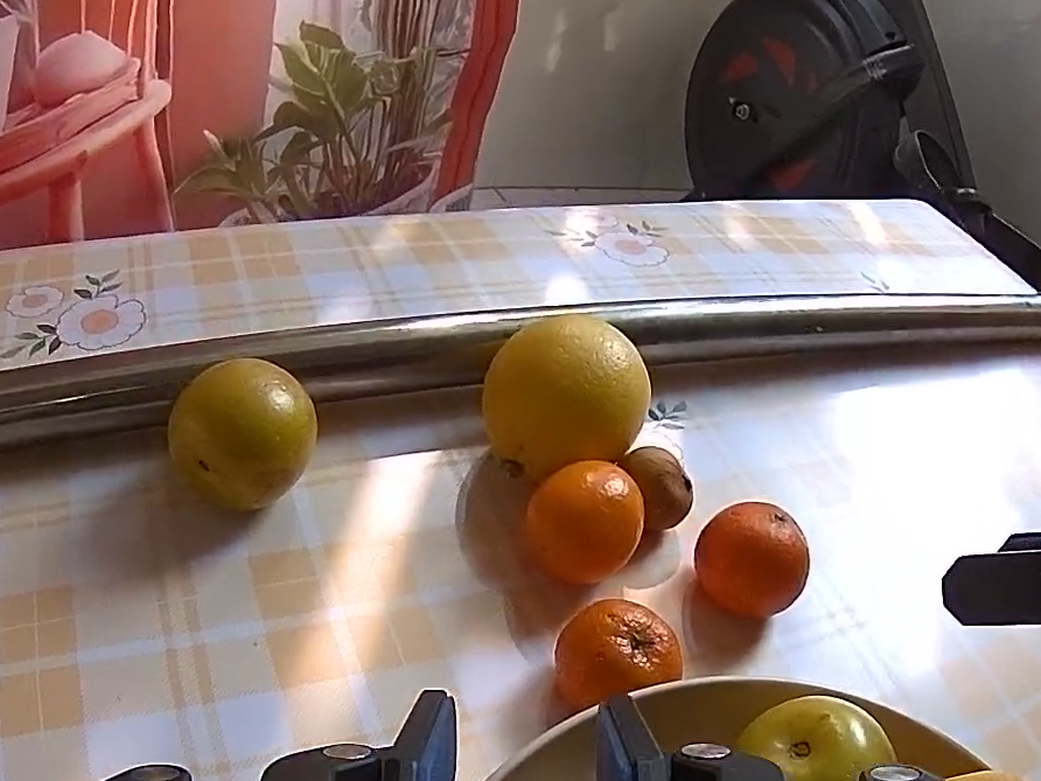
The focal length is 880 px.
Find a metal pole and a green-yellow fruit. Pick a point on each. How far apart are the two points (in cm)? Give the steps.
Metal pole: pixel (769, 325), depth ≈ 36.6 cm
Green-yellow fruit: pixel (242, 432), depth ≈ 24.4 cm
Offset in the image plane ≈ 19.9 cm
Depth offset = 36.6 - 24.4 = 12.2 cm
Distance = √(offset in the image plane² + depth offset²) = √(19.9² + 12.2²) = 23.3 cm
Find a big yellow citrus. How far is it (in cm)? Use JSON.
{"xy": [565, 397], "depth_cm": 27.4}
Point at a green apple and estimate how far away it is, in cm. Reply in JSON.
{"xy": [816, 745], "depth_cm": 19.5}
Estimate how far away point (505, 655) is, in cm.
25.1
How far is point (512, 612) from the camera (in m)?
0.263
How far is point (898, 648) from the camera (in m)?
0.280
